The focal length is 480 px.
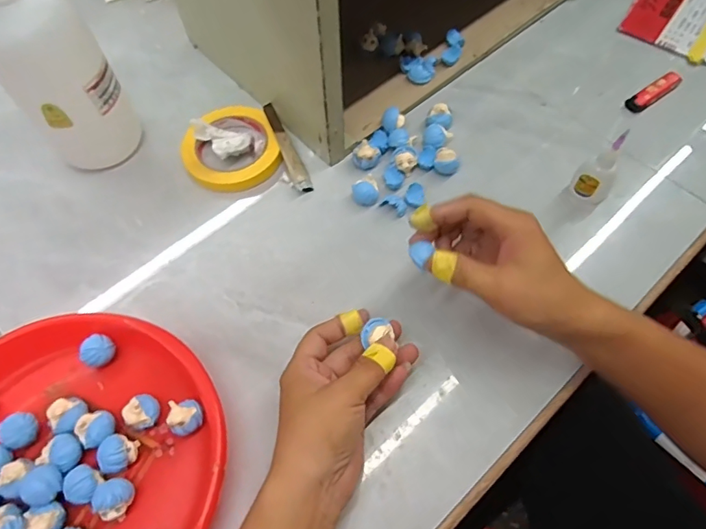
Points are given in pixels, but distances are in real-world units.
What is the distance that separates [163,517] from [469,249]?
0.327m

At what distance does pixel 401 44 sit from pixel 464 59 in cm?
7.6

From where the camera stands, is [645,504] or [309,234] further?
[645,504]

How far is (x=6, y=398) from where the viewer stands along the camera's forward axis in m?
0.414

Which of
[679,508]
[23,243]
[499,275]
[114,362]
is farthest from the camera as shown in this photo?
[679,508]

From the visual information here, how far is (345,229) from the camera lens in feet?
1.625

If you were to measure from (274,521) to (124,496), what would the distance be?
0.437ft

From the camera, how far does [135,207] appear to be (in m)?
0.520

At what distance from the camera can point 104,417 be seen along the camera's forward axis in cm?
38.9

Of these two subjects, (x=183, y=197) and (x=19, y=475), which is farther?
(x=183, y=197)

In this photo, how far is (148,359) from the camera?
431 millimetres

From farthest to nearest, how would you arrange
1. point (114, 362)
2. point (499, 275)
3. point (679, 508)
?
point (679, 508), point (114, 362), point (499, 275)

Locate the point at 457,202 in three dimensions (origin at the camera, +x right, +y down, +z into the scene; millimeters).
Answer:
(80, -47, 368)

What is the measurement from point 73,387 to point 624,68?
0.688 meters

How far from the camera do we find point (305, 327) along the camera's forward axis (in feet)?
1.460

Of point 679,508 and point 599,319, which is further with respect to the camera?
point 679,508

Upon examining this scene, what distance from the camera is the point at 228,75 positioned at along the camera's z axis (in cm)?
59.9

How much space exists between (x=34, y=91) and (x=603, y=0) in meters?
0.680

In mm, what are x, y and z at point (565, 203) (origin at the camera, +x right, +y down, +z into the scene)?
(222, -63, 508)

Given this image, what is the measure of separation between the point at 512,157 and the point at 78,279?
46.4cm

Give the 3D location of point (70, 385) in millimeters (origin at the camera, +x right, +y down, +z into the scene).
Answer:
(-244, 104, 417)

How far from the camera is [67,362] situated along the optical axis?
0.426 meters

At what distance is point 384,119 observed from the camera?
0.535 m
